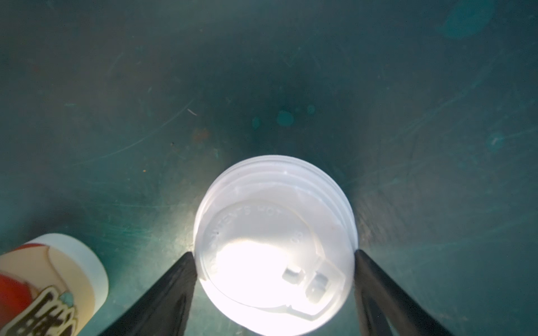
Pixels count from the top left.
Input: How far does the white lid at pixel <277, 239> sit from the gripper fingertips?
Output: Approx. 0.9 in.
